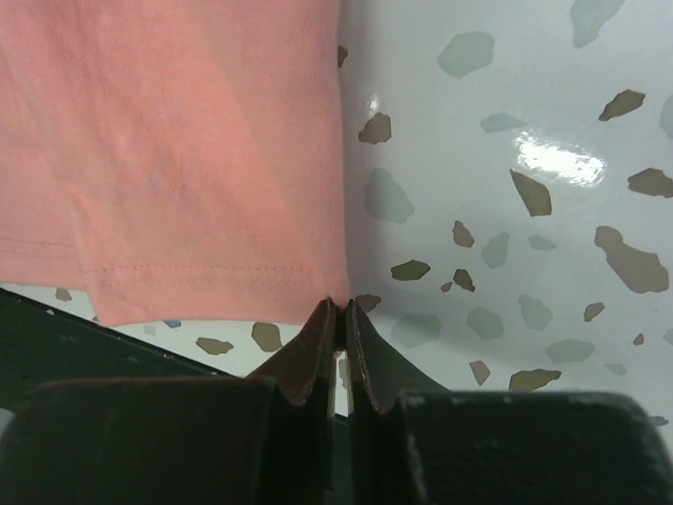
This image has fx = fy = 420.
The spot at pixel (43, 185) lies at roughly 16 cm from the camera.
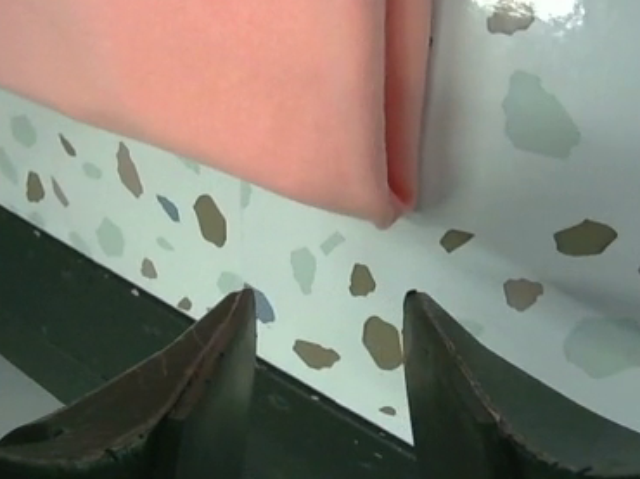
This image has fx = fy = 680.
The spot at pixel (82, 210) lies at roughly 28 cm from the camera.
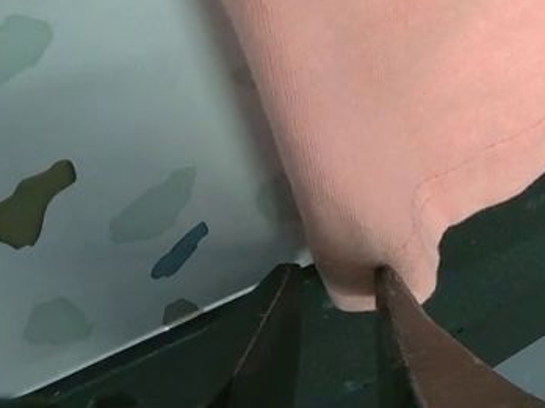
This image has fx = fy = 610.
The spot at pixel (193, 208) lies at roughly 13 cm from the camera.
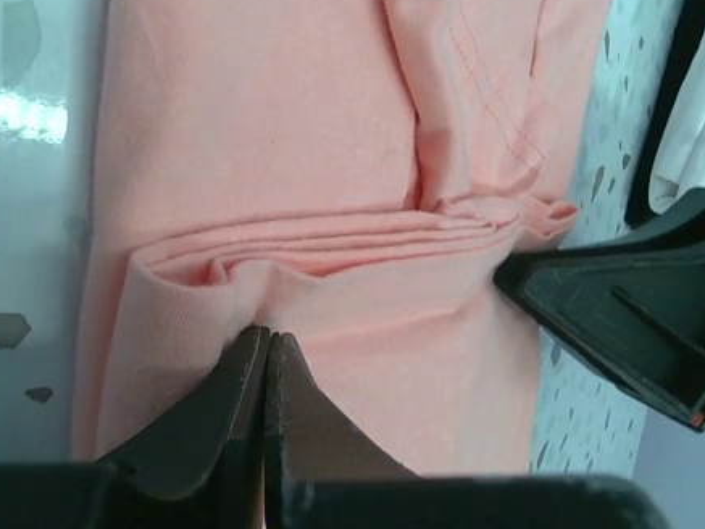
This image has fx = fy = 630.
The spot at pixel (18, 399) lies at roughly 11 cm from the camera.
